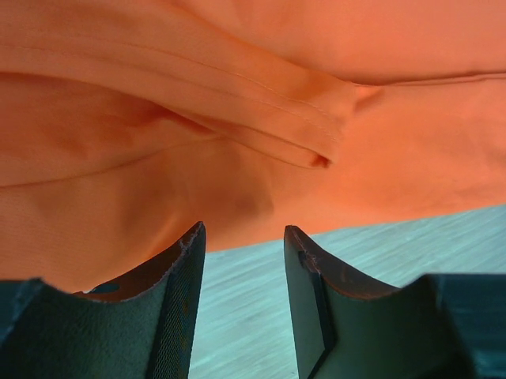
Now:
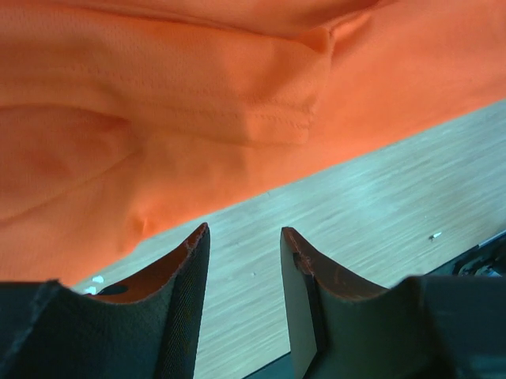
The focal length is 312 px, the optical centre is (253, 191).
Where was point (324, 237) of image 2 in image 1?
out of view
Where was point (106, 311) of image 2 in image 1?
on the gripper
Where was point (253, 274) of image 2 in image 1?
out of view
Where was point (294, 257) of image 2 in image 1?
on the gripper
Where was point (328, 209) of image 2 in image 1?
out of view
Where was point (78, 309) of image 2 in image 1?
on the gripper
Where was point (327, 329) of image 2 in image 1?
on the gripper
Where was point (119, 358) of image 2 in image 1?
on the gripper
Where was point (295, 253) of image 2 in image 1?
on the gripper
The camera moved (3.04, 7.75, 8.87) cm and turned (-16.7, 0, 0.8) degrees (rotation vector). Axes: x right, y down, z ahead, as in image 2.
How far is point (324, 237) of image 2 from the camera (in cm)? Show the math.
Match in image 1: out of view, so can't triangulate
Depth by eye ≈ 27.8 cm
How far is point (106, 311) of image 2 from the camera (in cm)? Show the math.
Match in image 1: it moves with the camera, so can't triangulate
Depth by eye ≈ 4.4 cm
